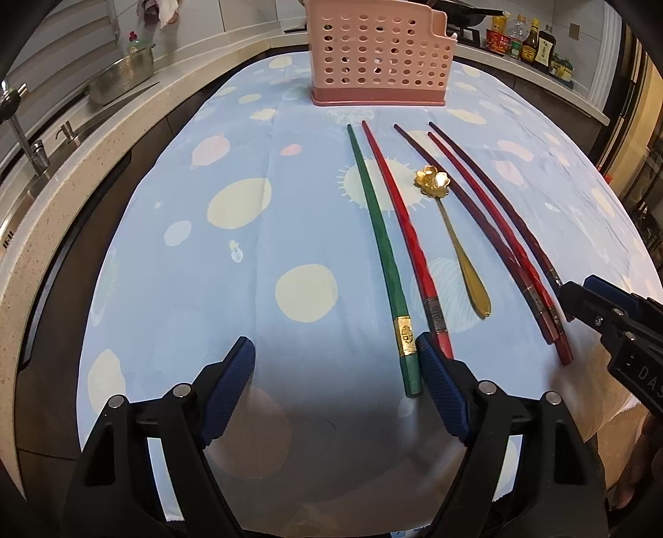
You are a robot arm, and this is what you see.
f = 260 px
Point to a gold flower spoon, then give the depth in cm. (456, 244), 15 cm
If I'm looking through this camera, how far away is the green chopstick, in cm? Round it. 15
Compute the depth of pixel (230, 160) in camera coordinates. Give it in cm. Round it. 21
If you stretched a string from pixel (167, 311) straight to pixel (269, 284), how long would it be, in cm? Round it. 7
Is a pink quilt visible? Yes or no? No
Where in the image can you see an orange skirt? Not in frame
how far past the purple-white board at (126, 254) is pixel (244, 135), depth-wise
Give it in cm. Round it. No purple-white board in this image
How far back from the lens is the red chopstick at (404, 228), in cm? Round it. 15
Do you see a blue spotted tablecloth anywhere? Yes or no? Yes
